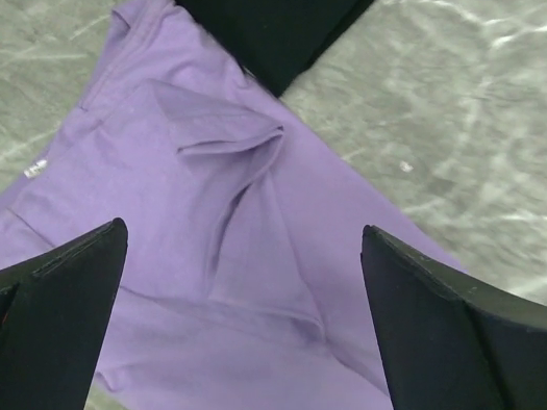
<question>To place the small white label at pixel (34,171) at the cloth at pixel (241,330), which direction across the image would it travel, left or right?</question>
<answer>right</answer>
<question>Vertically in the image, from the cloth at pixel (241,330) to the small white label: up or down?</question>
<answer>up</answer>
